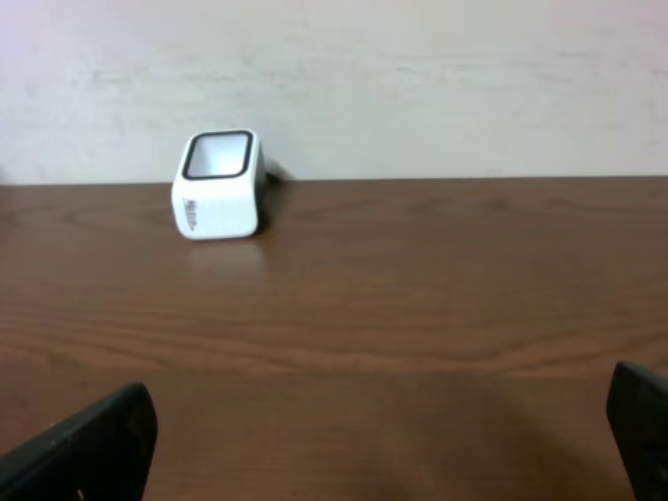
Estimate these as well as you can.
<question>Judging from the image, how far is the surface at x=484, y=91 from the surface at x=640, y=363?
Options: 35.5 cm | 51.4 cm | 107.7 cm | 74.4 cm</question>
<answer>35.5 cm</answer>
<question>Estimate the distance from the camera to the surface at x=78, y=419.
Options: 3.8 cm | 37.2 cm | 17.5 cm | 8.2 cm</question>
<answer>8.2 cm</answer>
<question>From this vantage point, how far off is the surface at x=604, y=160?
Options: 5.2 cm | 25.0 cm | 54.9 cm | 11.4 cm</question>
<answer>54.9 cm</answer>
